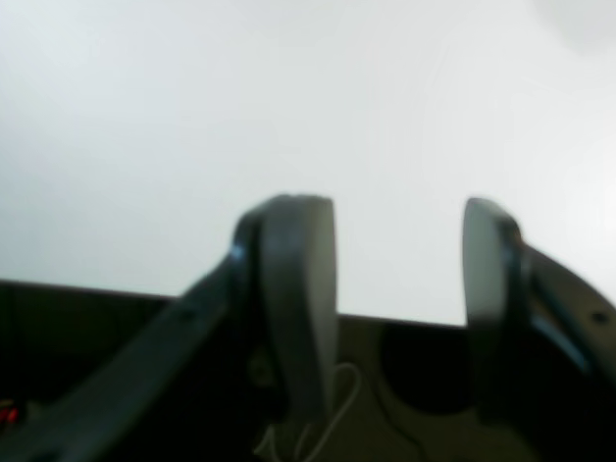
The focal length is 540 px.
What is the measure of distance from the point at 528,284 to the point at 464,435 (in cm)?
92.2

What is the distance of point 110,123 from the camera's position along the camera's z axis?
0.737 ft

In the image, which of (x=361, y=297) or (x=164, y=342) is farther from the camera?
(x=361, y=297)

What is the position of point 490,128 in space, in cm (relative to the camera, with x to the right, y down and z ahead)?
(8.0, -4.5, 22.9)

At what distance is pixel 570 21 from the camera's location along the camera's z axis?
24.2 cm

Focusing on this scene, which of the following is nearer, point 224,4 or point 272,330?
point 272,330

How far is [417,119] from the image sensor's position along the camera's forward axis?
22.9 centimetres

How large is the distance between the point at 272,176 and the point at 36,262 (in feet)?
0.30

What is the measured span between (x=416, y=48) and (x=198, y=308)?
0.19 metres

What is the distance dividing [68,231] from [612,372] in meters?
0.20

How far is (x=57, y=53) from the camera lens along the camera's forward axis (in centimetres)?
23.0

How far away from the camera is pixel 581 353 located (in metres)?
0.07

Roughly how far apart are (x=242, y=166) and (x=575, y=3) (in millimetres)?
172

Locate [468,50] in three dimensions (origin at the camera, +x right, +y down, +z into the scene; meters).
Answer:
(0.072, -0.080, 0.237)

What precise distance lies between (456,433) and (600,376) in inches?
36.61

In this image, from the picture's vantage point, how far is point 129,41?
0.23 metres

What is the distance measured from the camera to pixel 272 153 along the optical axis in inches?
8.83

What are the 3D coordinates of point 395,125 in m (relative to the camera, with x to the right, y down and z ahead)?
(0.038, -0.044, 0.228)

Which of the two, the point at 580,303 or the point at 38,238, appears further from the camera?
the point at 38,238

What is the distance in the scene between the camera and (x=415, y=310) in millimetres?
212

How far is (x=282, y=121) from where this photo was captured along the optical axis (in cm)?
22.7
